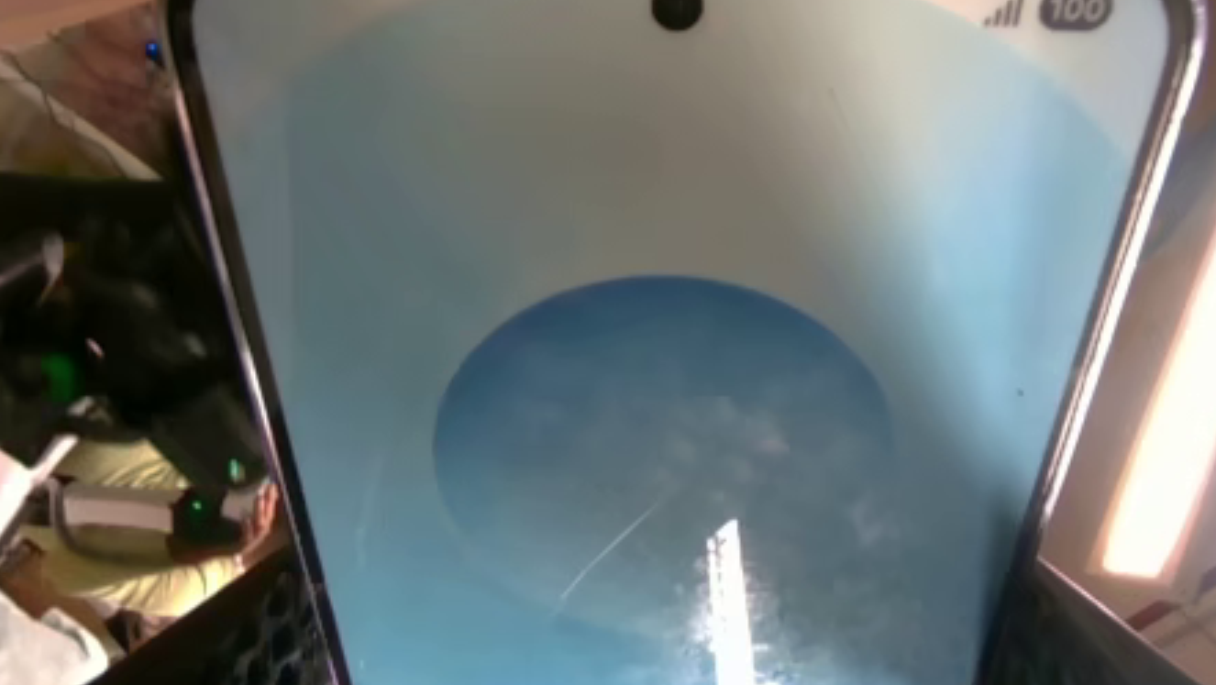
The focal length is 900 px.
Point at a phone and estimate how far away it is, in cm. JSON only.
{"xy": [678, 188], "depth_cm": 6.7}
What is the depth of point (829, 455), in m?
0.078
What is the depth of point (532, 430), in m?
0.077
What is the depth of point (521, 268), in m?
0.070
